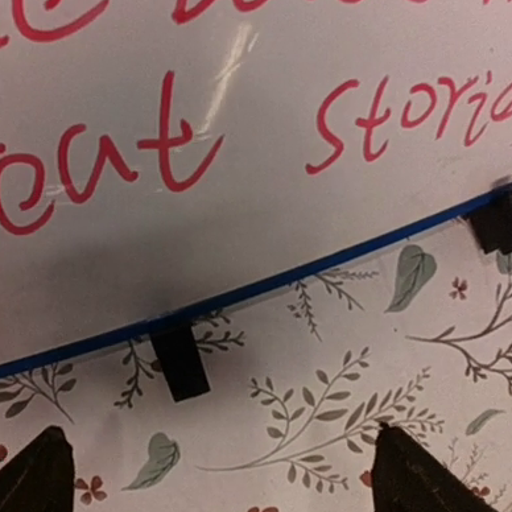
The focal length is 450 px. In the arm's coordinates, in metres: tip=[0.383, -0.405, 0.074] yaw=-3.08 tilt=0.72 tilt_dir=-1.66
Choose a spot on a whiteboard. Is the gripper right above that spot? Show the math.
Whiteboard: pixel (91, 131)
Spot straight below the gripper: (199, 410)
Offset right in the image ≈ -0.032 m
Offset up in the image ≈ 0.076 m
Image right, in the arm's axes = (cos(yaw), sin(yaw)) = (cos(-3.08), sin(-3.08)) = (-0.998, -0.062)
Image up, in the arm's axes = (-sin(yaw), cos(yaw)) = (0.062, -0.998)
Move = offset right · image right + offset up · image up = -0.032 · (-0.998, -0.062) + 0.076 · (0.062, -0.998) = (0.037, -0.074) m
New position = tip + move = (0.383, -0.405) + (0.037, -0.074) = (0.420, -0.479) m
Distance to move = √(0.037² + (-0.074)²) = 0.083 m
Lined up (within 0.02 m)? 0.083 ≥ 0.02, so no
